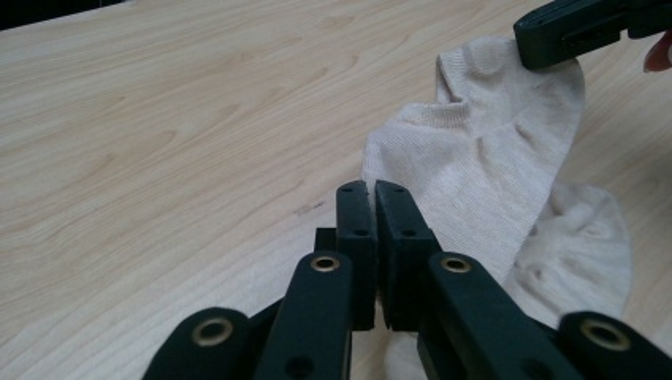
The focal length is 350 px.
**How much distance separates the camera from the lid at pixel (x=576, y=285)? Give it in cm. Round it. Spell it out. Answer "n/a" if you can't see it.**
n/a

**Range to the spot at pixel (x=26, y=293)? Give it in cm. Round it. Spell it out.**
Seventeen centimetres

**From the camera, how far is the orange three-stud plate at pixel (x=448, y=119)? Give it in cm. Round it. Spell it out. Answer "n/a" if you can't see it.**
n/a

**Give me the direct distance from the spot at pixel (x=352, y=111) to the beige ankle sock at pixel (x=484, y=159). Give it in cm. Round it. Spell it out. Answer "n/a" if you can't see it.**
Thirteen centimetres

